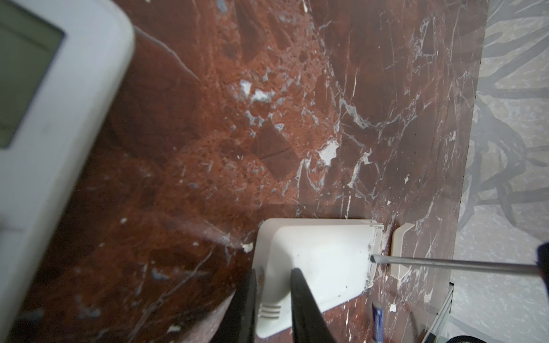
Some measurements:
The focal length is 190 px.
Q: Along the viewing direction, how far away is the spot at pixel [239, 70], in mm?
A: 86 mm
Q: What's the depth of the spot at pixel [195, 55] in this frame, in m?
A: 0.074 m
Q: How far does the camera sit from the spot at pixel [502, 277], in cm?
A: 47.3 cm
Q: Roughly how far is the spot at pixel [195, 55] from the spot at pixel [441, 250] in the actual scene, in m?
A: 0.538 m
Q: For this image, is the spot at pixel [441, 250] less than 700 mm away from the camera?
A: yes
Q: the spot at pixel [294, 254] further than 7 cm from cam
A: yes
